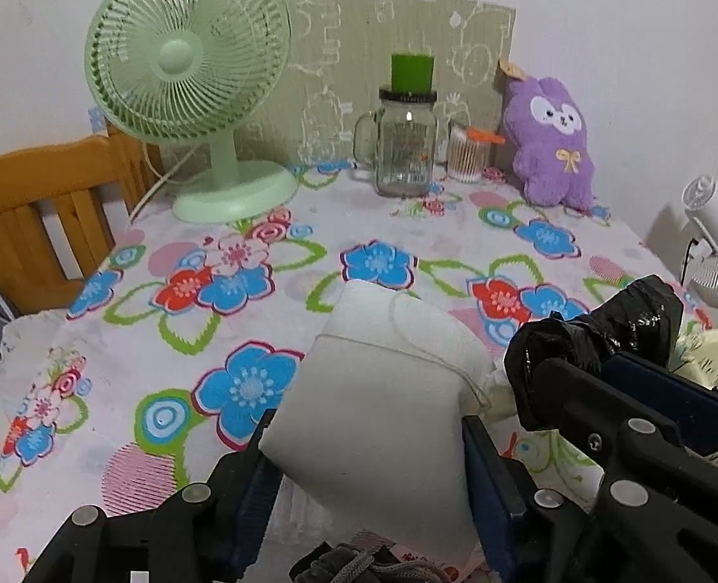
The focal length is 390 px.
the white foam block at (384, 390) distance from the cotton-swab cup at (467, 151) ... 50 cm
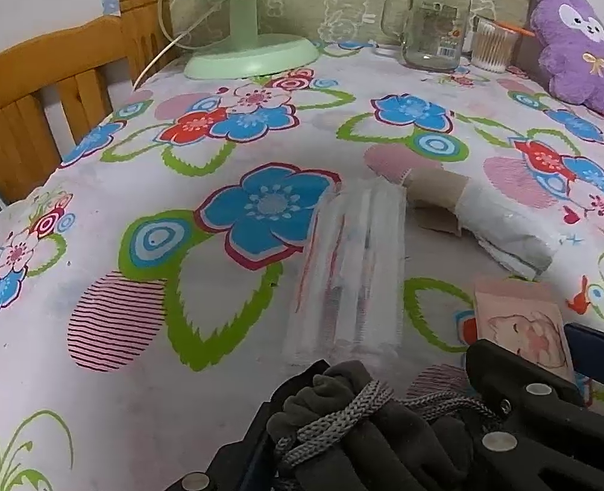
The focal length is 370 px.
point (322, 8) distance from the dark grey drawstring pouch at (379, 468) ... 59 cm
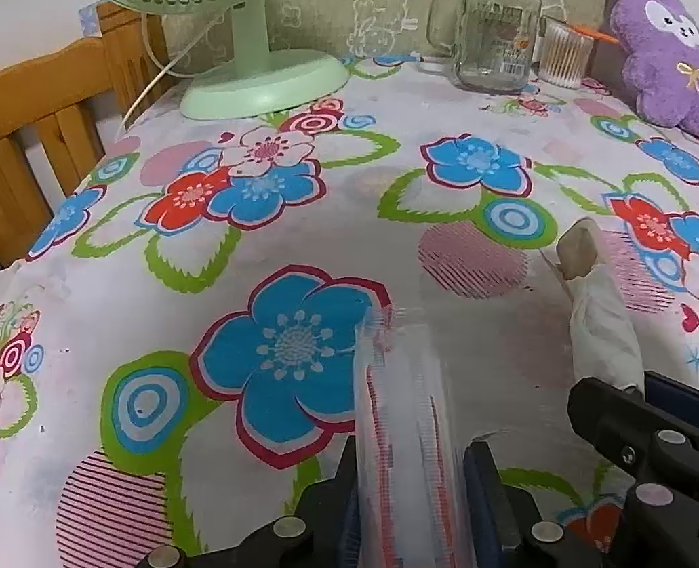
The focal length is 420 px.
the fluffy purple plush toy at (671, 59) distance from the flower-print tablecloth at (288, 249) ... 45 cm
